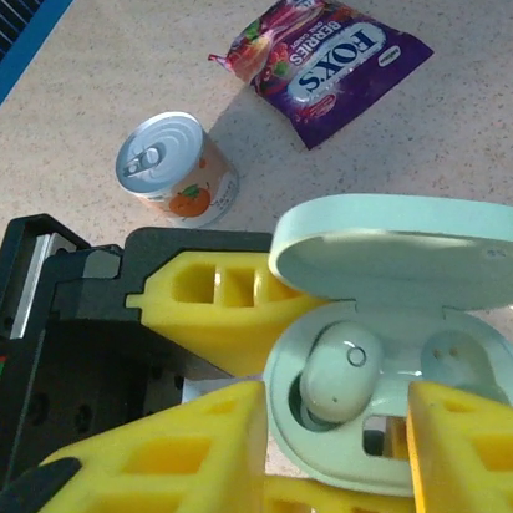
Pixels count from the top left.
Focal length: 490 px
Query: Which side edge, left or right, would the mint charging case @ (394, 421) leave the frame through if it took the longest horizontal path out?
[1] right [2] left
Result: [2] left
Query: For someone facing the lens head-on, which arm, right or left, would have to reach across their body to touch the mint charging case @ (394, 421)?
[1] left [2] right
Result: [2] right
